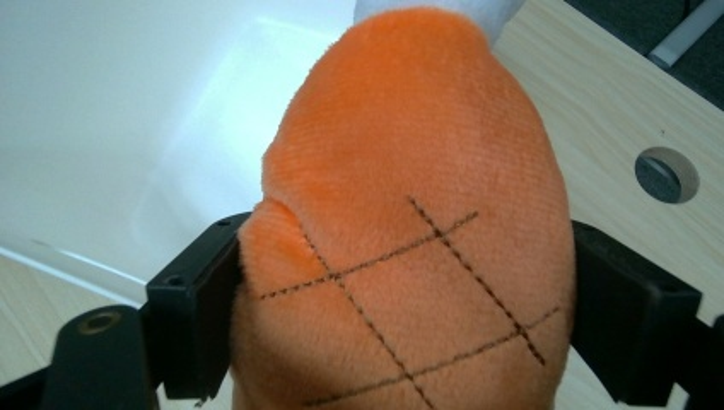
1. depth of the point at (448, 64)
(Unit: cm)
6.2 cm.
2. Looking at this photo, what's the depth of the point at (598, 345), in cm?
7.2 cm.
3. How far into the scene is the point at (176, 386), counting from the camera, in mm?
67 mm.
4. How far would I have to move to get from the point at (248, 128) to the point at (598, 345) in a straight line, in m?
0.290 m.
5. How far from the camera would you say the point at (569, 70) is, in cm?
32.9 cm.
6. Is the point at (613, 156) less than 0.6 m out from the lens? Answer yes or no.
Yes.
